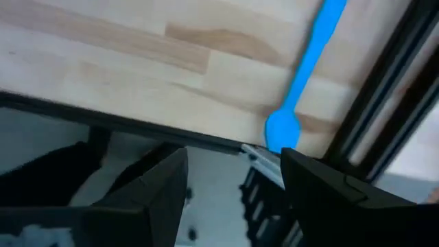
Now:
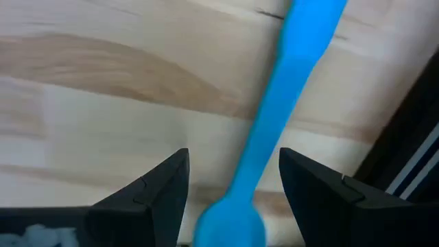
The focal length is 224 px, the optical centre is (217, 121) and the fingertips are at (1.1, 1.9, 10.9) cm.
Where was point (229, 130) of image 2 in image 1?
[283, 75]
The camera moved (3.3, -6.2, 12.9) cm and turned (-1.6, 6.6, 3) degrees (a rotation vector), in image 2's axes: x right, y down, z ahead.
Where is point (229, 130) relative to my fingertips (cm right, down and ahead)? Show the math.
In image 1: (283, 75)
Lens distortion: small
Without the rotation = (283, 75) rotated by (1.6, -6.6, -3) degrees = (254, 67)
Shift in y = 67 - 130 = -63 px
Pixels from centre = 67 - 121 = -54 px
Depth = (focal length · move down - pixels from centre · move ahead) / shift = (224 · (-6.2) - (-54) · 12.9) / (-63) = (-1388.8 - (-696.6)) / (-63) = -692.2 / (-63) = 11.0 cm
Right of the camera = (x - centre x) · depth / focal length = (229 - 217) · 11.0 / 224 = 0.6 cm
Down from the camera = (y - centre y) · depth / focal length = (130 - 121) · 11.0 / 224 = 0.4 cm
From the fingertips = (right, down, depth) - fingertips = (0.6, 0.4, 11.0) - (1.1, 1.9, 10.9) = (-0.5, -1.5, 0.1) cm
Would closing now pinch that exact spot? maybe
